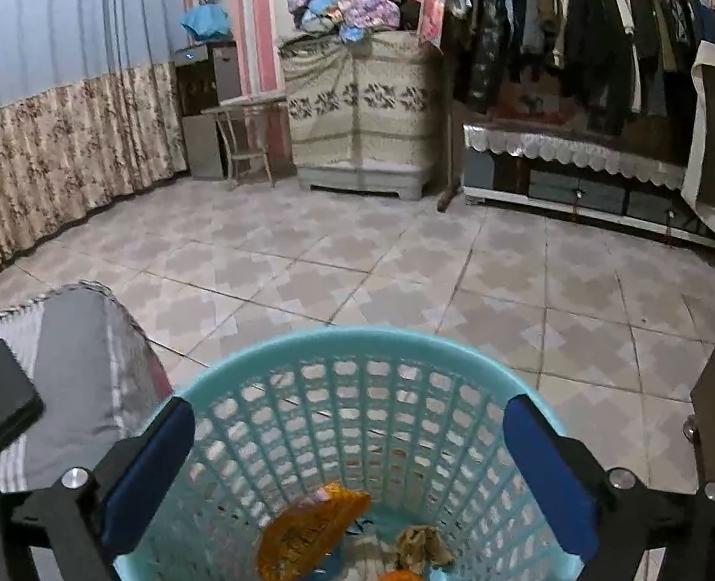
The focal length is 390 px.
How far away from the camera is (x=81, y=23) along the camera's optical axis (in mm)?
1568

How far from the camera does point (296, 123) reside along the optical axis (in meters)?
1.966

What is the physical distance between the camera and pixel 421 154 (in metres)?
1.830

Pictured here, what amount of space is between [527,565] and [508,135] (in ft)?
5.934

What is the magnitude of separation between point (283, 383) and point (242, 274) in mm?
1176

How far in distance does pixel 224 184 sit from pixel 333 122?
0.983m

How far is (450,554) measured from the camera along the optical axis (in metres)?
0.298

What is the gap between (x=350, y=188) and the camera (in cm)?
204.2

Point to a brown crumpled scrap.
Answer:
(423, 546)

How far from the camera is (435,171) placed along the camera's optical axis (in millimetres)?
2007

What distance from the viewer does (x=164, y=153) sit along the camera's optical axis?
8.339 ft

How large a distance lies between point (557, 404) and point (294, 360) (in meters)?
0.775

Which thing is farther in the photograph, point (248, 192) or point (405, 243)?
point (248, 192)

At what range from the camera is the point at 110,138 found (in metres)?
2.130

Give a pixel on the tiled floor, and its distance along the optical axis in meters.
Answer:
(408,275), 1.312 meters

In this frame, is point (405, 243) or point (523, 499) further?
point (405, 243)

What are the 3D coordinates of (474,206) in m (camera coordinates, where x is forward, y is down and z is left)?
(1.851, -0.421, -0.589)

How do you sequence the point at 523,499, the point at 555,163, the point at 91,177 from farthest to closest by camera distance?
1. the point at 91,177
2. the point at 555,163
3. the point at 523,499

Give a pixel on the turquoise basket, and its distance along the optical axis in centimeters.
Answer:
(245, 369), 24.9 centimeters

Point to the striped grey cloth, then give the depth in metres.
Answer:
(82, 350), 0.291 metres

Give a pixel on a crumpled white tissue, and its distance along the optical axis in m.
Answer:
[355,576], 0.295 m

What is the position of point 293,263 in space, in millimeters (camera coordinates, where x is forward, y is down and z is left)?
(1437, -102, 241)

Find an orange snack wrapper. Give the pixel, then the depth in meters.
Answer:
(308, 532), 0.300 meters
